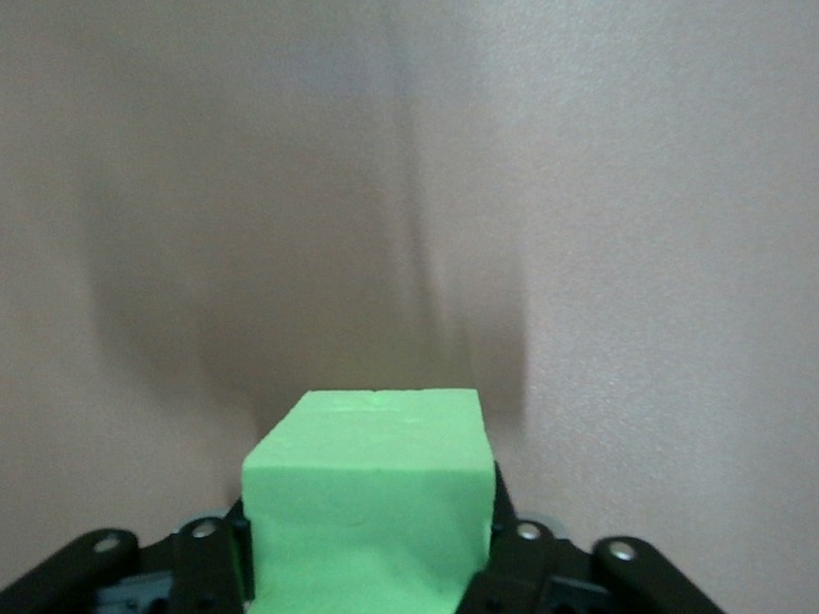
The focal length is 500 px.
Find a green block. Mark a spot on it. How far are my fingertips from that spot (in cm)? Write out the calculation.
Where the fingertips would meet: at (382, 500), depth ≈ 16.4 cm
Green block: at (367, 489), depth ≈ 11.4 cm
Ahead = object depth - fingertip depth = 11.4 - 16.4 = -5.0 cm
Right of the fingertips ≈ 0.0 cm
Down from the fingertips ≈ -2.1 cm
Straight-line distance = √(ahead² + right² + down²) = √((-5.0)² + 0.0² + (-2.1)²) = 5.4 cm
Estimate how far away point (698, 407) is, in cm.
16.0
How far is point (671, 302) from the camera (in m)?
0.156
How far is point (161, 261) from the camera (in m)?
0.169
